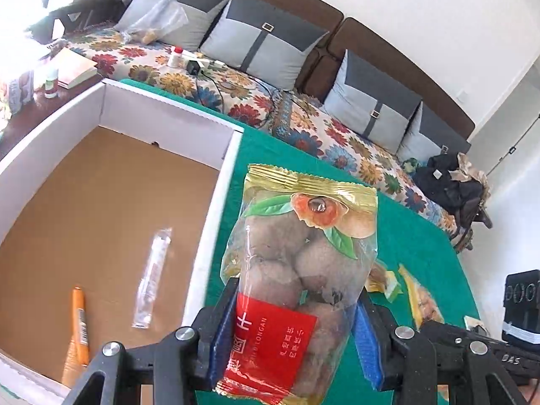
**Question:** Before I go further, how long is the brown snack located at [272, 281]?
**Answer:** 2.4 cm

**Question:** With the gripper opened to 4 cm, will the brown snack located at [272, 281] fit between the fingers?
A: No
B: Yes
**Answer:** B: Yes

**Question:** From the camera, how far is the brown snack located at [272, 281]?
A: 2.3 cm
B: 4.6 cm
C: 9.4 cm
D: 1.1 cm
**Answer:** C: 9.4 cm

**Question:** What distance is the dried longan bag from the camera at?
A: 19.2 cm
B: 5.1 cm
C: 9.9 cm
**Answer:** C: 9.9 cm

